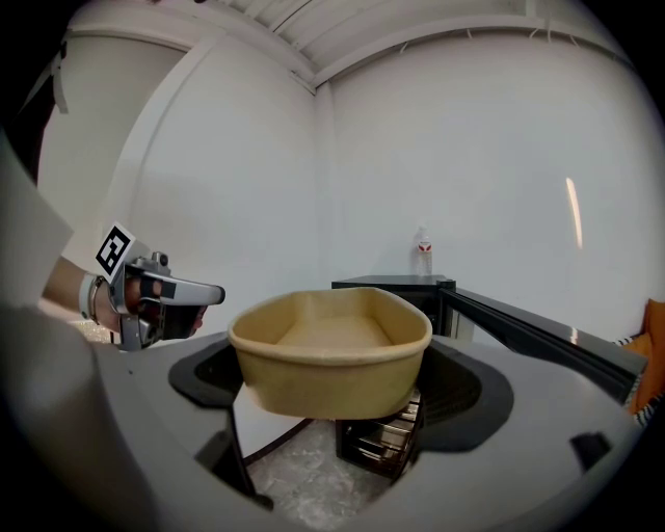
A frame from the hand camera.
Along the viewing direction, how far away is pixel (x=225, y=205)? In centimetres, please.
That's 54.5 cm.

Is distance camera to pixel (x=470, y=256) smaller than 24 cm? Return a boolean.
false

Compute the depth of pixel (x=399, y=147) in camera coordinates. In centimetres, please.
Somewhere near 70.8 cm.

